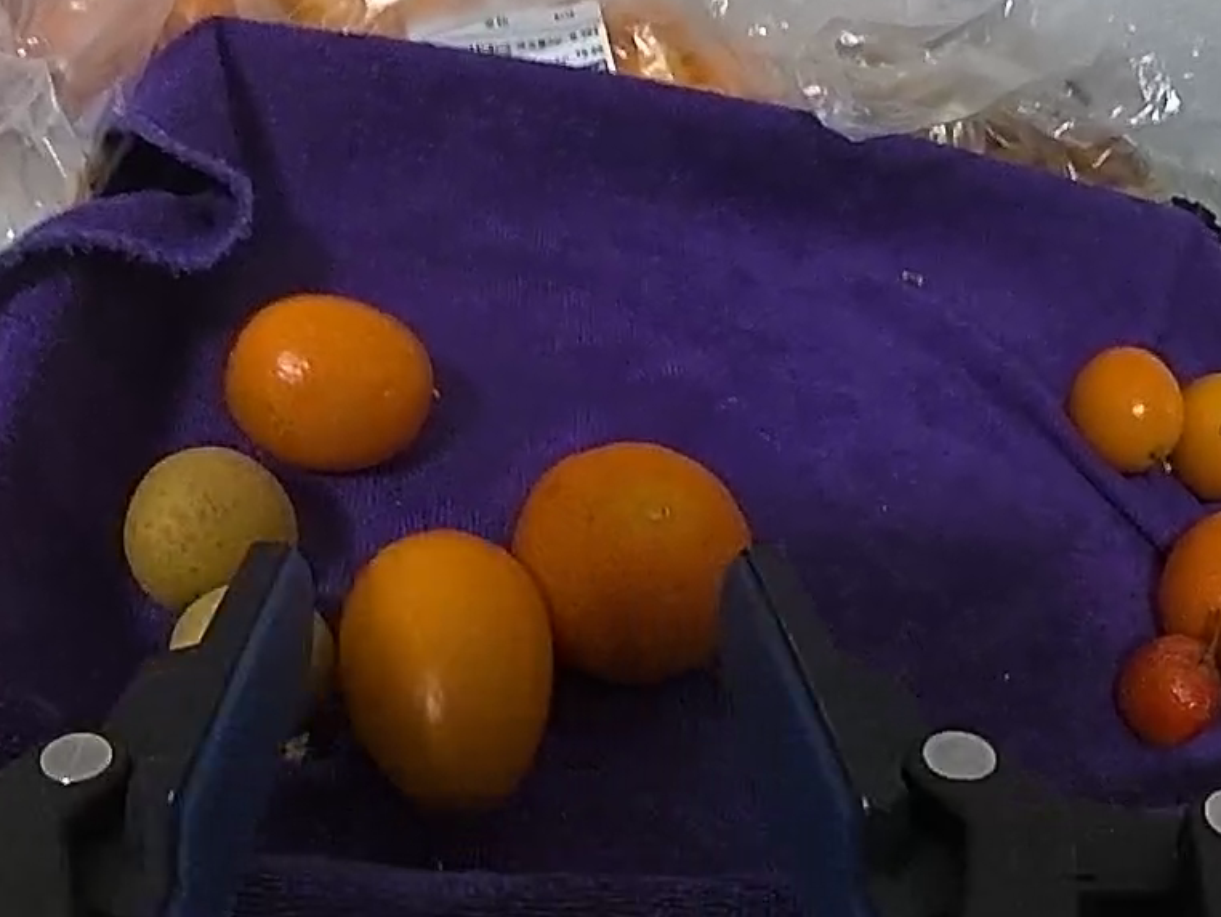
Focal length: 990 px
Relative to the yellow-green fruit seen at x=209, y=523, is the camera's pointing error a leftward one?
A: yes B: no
B
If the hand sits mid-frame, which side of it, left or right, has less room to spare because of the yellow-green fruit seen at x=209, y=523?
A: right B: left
B
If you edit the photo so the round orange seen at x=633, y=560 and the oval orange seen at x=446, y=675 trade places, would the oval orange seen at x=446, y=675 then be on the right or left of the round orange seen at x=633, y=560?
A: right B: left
A
